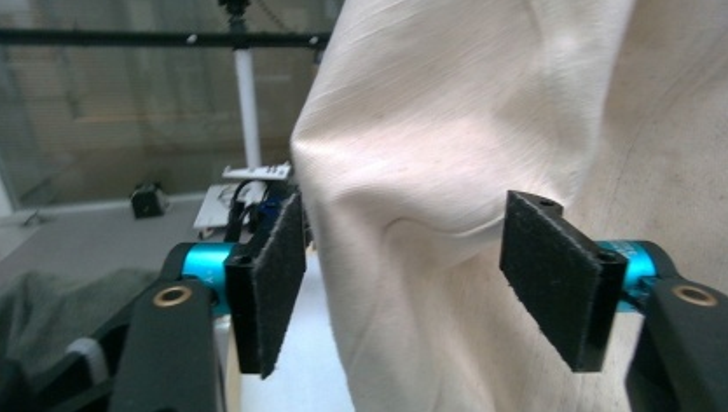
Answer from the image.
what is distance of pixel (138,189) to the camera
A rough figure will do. about 9 ft
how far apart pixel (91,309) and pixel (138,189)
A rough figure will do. about 8 ft
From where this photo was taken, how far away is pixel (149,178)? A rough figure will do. about 9 ft
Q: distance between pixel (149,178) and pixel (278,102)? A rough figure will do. about 4 ft
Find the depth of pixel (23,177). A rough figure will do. about 8 ft
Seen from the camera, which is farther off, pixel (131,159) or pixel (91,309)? pixel (131,159)
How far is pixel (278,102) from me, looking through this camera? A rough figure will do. about 9 ft
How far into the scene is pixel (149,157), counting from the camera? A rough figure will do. about 9 ft
